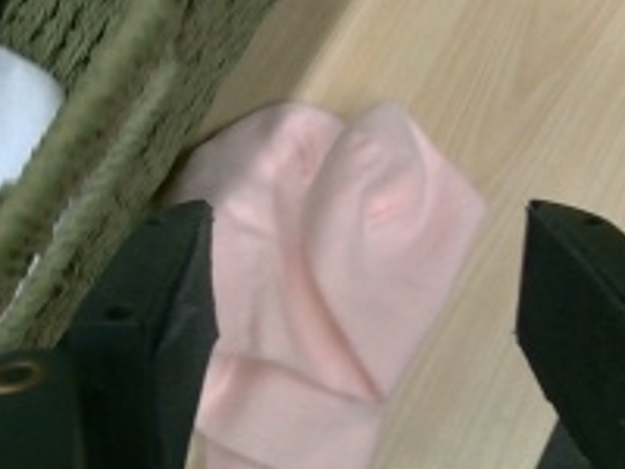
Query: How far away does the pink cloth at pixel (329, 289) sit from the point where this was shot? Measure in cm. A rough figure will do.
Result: 22 cm.
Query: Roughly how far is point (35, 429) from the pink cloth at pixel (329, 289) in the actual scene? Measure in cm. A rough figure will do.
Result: My estimate is 16 cm.
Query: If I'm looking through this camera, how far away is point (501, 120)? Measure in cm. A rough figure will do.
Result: That's 27 cm.
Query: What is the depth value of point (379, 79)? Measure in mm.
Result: 257 mm or so.
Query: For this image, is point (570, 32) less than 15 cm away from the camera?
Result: no
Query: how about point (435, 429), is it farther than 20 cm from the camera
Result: yes
